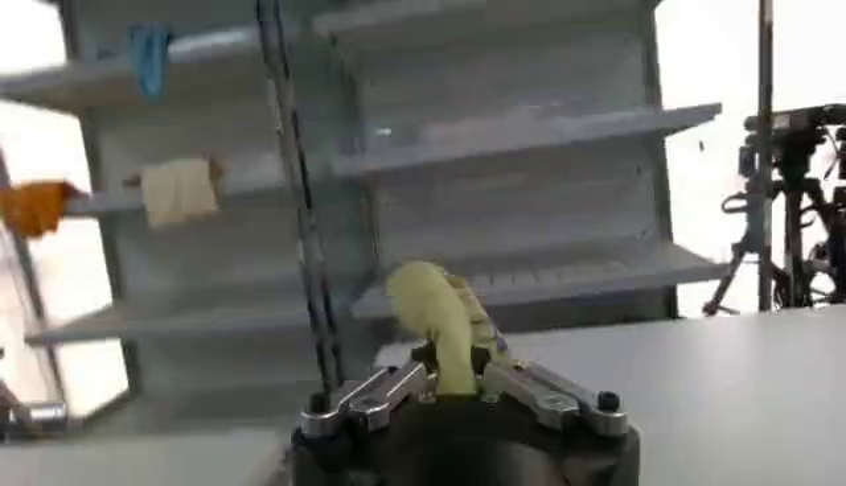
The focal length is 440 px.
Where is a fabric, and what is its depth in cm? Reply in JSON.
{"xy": [177, 189], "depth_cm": 109.3}
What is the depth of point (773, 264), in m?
1.181
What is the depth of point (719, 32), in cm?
137.6
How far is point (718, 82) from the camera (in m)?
1.383
